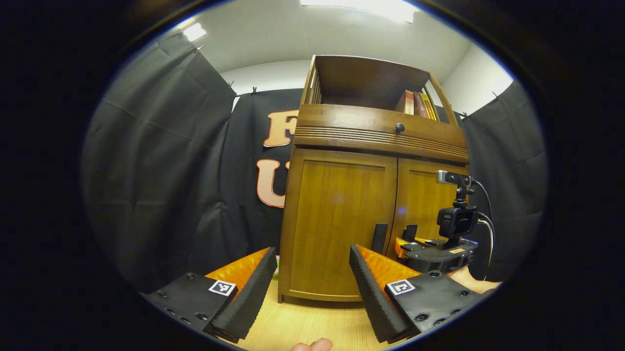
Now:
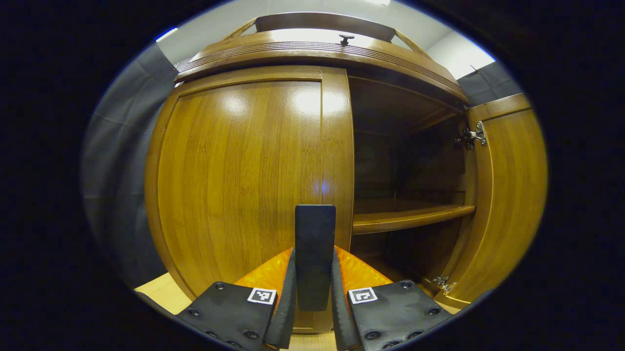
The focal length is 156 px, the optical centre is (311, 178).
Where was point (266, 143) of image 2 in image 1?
[362, 198]
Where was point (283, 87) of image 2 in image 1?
[369, 171]
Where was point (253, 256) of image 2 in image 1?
[349, 244]
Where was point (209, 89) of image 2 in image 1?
[329, 163]
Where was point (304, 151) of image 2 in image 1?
[377, 202]
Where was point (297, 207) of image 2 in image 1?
[376, 224]
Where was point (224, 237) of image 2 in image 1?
[338, 236]
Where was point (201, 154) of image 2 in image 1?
[331, 200]
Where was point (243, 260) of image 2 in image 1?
[343, 247]
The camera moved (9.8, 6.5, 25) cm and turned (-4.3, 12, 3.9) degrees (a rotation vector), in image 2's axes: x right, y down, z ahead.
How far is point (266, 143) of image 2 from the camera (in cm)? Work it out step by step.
Same point in image 1: (362, 198)
Lens distortion: too large to triangulate
Depth by eye ≈ 15.5 cm
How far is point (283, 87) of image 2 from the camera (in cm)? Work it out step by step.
Same point in image 1: (369, 171)
Lens distortion: too large to triangulate
Depth by eye ≈ 15.6 cm
